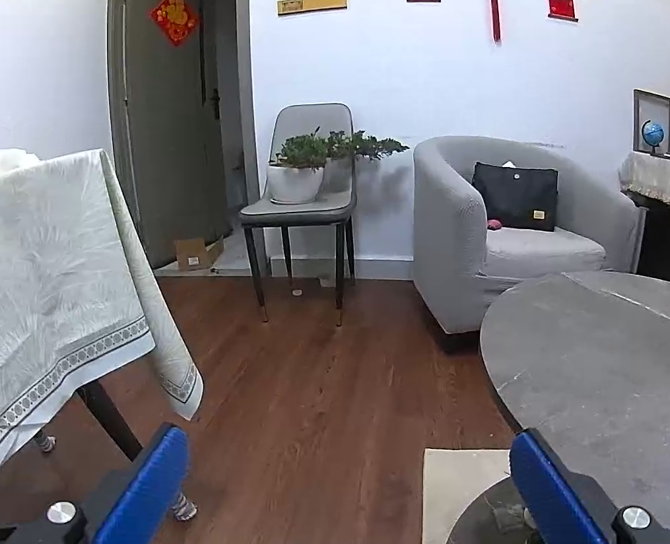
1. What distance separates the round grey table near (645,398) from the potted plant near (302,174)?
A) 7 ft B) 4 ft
B) 4 ft
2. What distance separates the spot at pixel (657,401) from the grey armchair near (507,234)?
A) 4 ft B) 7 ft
A) 4 ft
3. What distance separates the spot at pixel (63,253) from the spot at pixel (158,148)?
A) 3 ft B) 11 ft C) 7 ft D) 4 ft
C) 7 ft
